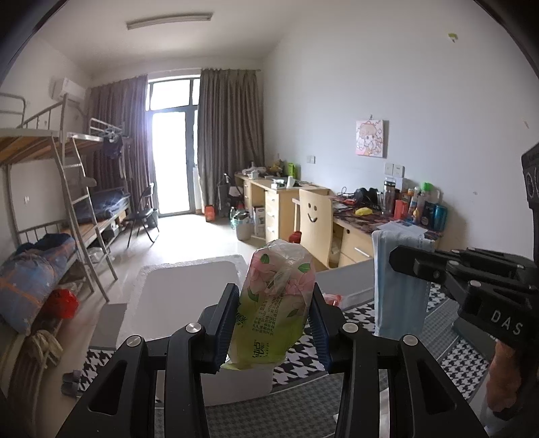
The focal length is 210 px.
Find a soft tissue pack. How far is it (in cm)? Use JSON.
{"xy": [275, 300], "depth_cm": 10.2}
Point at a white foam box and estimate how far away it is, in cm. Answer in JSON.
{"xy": [189, 296], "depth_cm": 31.0}
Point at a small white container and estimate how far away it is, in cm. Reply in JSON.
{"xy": [236, 384], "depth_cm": 20.9}
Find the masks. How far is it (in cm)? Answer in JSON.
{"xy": [399, 286], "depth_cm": 12.7}
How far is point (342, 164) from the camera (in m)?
1.746
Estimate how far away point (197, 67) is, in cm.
259.8
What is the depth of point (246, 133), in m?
3.404
